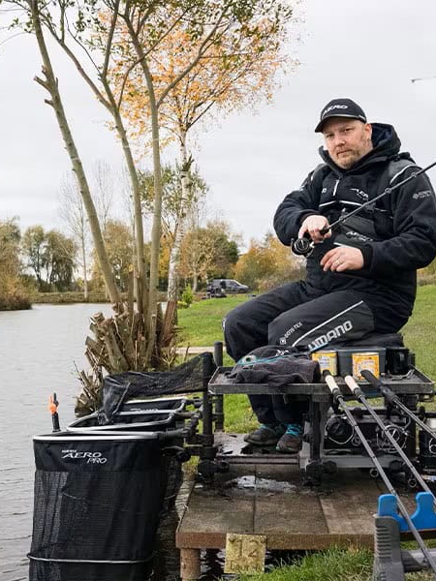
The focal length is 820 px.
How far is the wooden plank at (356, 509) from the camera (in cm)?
379.7
